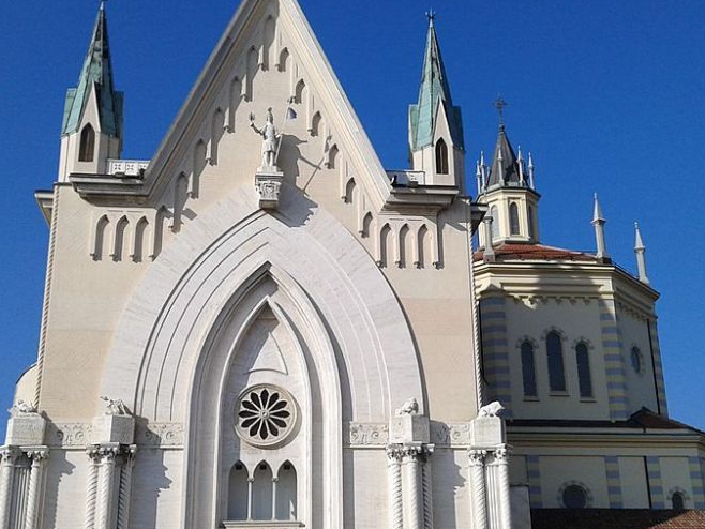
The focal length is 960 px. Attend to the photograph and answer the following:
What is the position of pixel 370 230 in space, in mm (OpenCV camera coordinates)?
(514, -979, 27930)

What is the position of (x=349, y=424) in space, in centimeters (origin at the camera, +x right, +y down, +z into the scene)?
(-7, 435, 2577)

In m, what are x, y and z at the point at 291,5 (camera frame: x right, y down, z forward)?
(-1.87, -7.95, 29.82)

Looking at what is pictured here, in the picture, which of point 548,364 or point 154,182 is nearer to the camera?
point 154,182

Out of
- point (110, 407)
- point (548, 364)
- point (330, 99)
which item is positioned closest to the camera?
point (110, 407)

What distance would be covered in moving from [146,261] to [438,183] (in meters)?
8.93

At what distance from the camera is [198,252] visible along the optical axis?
27.0m

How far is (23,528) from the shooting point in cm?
2341

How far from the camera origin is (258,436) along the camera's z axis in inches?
1019

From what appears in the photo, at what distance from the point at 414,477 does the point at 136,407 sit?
756cm

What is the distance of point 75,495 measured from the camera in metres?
24.1

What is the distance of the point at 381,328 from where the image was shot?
87.9ft

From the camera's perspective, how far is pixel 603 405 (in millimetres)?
36780

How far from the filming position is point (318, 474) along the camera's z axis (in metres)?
25.5

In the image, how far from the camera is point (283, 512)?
1005 inches

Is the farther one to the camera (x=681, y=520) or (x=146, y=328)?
(x=681, y=520)

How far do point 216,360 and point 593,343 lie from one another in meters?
17.7

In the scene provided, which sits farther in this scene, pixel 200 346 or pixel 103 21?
pixel 103 21

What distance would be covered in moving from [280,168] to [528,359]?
48.2 ft

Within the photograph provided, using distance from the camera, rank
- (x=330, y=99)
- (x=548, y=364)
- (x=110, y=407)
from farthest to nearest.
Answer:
(x=548, y=364) → (x=330, y=99) → (x=110, y=407)

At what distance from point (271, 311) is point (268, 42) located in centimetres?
858

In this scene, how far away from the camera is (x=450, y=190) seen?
1117 inches

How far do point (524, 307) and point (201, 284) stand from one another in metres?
16.0
